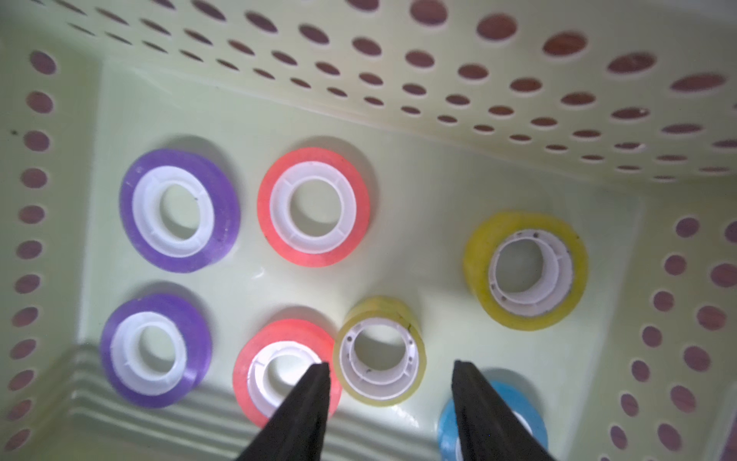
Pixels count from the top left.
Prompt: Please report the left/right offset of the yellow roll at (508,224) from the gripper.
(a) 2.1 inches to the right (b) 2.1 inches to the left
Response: a

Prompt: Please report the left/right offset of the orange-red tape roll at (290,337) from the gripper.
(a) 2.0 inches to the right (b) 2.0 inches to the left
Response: b

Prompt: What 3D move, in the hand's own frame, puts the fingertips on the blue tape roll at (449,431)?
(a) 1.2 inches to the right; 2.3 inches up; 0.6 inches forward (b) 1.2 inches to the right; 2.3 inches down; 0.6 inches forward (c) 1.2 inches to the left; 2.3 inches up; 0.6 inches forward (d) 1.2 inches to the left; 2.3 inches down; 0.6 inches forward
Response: b

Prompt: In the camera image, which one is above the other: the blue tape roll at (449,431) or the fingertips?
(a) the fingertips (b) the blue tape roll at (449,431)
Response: a

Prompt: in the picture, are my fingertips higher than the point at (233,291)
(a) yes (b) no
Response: b

